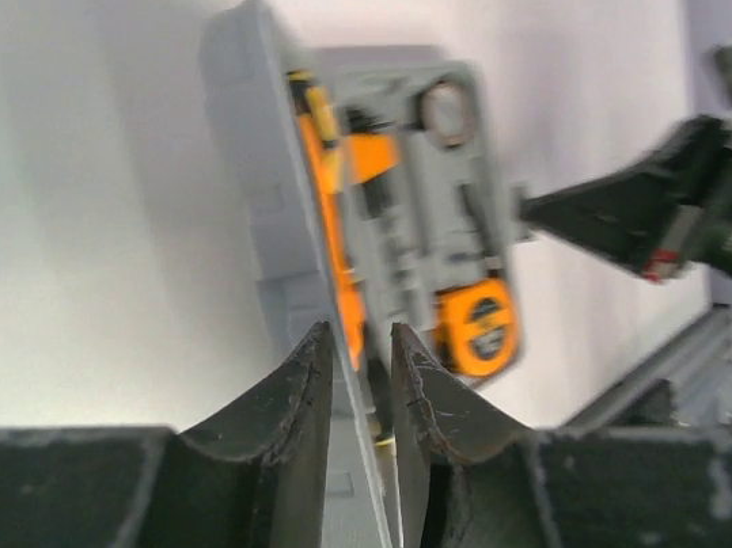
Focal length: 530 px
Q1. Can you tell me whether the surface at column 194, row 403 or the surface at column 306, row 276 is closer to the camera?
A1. surface at column 306, row 276

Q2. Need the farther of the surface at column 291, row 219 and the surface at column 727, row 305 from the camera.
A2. surface at column 727, row 305

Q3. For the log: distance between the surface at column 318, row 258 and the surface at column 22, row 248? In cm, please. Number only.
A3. 12.6

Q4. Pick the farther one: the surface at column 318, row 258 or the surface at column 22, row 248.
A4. surface at column 22, row 248

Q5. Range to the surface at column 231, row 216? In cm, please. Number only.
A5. 25.2

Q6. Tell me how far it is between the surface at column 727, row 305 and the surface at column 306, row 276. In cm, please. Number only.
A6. 72.0

